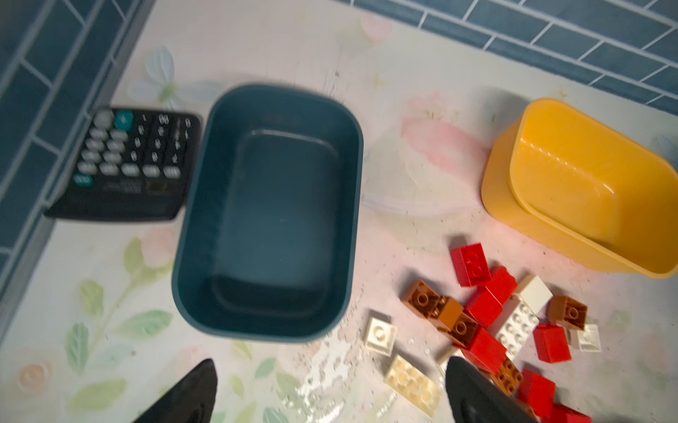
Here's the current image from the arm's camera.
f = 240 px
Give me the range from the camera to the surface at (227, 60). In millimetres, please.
Estimated at 337 millimetres.
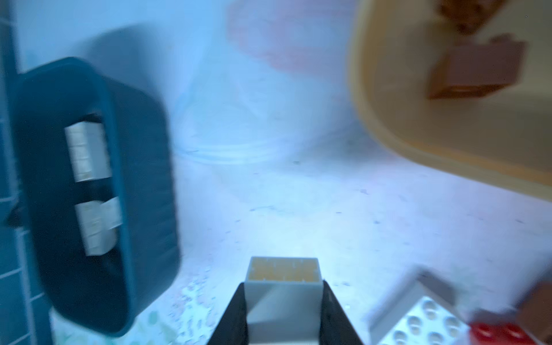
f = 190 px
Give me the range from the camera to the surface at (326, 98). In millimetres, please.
Estimated at 166 millimetres.
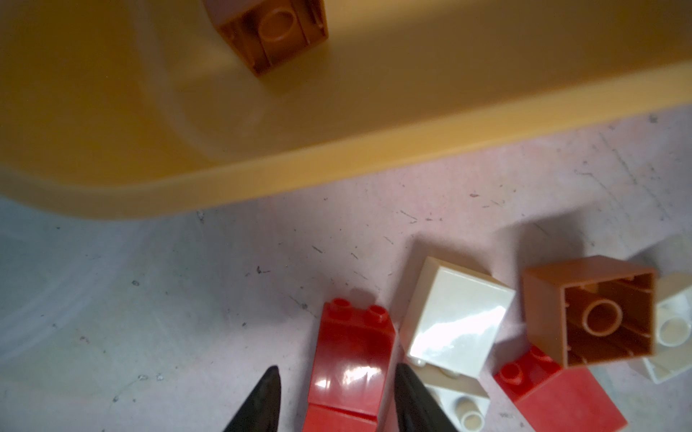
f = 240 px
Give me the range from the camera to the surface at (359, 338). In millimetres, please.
Estimated at 100 millimetres.
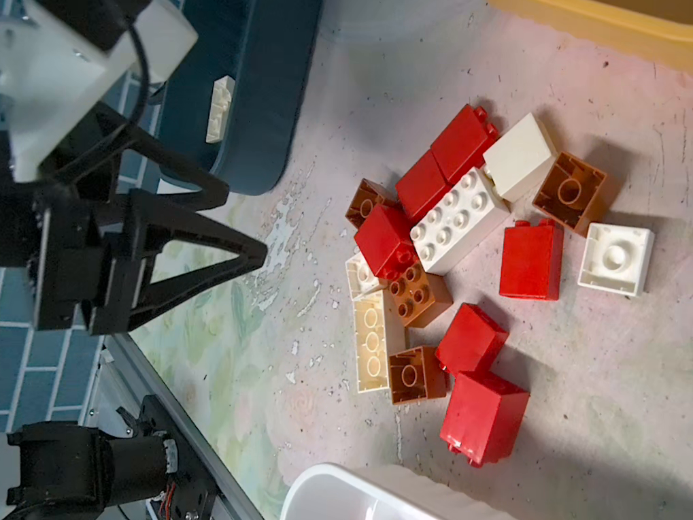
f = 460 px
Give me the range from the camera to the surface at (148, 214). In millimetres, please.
Estimated at 248 millimetres.
